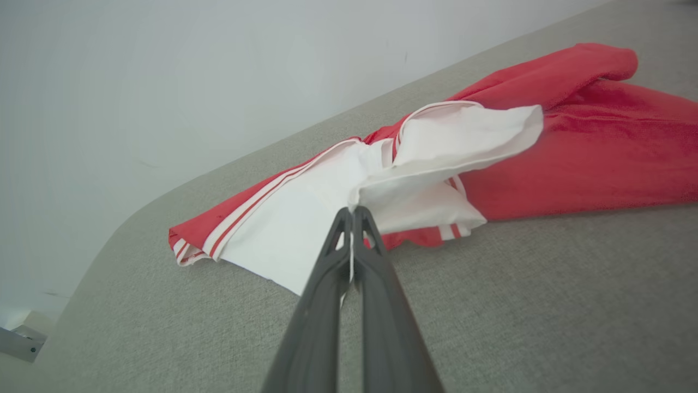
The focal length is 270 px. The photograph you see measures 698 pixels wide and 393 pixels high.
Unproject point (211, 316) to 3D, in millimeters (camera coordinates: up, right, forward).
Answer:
(-83, -105, 198)

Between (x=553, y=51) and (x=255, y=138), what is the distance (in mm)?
521

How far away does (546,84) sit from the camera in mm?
212

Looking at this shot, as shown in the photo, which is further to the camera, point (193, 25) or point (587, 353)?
point (193, 25)

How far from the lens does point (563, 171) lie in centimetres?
17.6

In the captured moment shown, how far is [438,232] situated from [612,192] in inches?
4.54

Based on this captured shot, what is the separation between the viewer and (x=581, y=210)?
0.161m

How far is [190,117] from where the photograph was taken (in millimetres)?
514

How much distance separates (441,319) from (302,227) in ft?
0.382

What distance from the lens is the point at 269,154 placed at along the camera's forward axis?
37.3 centimetres

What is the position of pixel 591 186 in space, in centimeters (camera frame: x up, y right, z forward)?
(1.4, 15.7, 16.4)

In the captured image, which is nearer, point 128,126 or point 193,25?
point 193,25

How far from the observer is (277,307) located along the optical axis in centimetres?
18.4

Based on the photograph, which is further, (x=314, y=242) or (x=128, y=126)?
(x=128, y=126)

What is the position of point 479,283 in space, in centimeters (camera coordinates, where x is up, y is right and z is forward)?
(-4.5, 7.7, 15.5)

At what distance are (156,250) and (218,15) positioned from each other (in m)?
0.403

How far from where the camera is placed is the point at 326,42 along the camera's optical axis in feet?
1.622

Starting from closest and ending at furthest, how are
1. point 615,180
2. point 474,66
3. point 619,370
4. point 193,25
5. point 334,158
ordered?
point 619,370 < point 615,180 < point 334,158 < point 474,66 < point 193,25

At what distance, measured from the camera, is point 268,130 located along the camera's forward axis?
0.561 meters

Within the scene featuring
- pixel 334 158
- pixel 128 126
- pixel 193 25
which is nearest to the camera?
pixel 334 158

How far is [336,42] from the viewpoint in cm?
49.8

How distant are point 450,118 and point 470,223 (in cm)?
7.4

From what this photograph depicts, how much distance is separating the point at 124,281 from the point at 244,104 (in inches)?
14.91
